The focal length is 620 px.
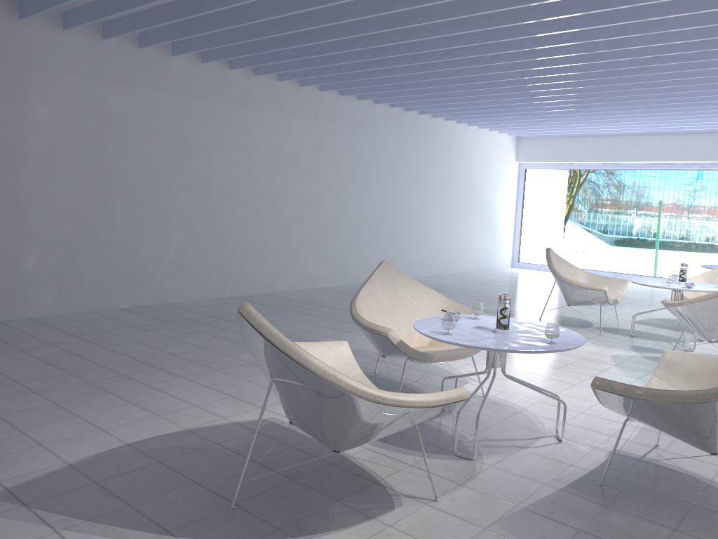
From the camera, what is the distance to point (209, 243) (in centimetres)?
667

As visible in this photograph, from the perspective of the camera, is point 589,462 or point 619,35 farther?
point 619,35

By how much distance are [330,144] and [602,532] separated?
6.34m

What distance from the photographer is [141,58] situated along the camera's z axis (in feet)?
19.2

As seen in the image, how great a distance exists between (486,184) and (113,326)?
24.6 feet

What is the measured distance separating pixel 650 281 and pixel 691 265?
22.0 feet

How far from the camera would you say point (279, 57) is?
6.11 metres

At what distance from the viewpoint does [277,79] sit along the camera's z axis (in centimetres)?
713

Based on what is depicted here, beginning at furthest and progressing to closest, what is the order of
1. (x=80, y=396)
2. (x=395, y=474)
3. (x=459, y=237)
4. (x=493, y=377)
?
(x=459, y=237) → (x=80, y=396) → (x=493, y=377) → (x=395, y=474)

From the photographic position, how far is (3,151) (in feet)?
16.6

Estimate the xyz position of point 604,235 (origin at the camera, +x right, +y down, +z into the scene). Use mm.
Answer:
(4915, -682, 12471)

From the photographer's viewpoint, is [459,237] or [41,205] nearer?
[41,205]

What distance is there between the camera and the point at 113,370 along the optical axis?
154 inches

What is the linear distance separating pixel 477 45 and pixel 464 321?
10.4 feet

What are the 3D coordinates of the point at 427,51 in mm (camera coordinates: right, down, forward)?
(596, -1897, 5417)

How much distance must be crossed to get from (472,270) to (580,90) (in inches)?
175

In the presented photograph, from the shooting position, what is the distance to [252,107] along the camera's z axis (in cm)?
690

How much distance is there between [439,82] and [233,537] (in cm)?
589

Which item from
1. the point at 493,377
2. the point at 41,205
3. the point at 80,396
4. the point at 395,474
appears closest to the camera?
the point at 395,474

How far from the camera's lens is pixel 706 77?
243 inches

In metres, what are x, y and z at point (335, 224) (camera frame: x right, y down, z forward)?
(-0.31, -0.59, 8.13)

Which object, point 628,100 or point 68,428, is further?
point 628,100

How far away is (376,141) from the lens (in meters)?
8.58
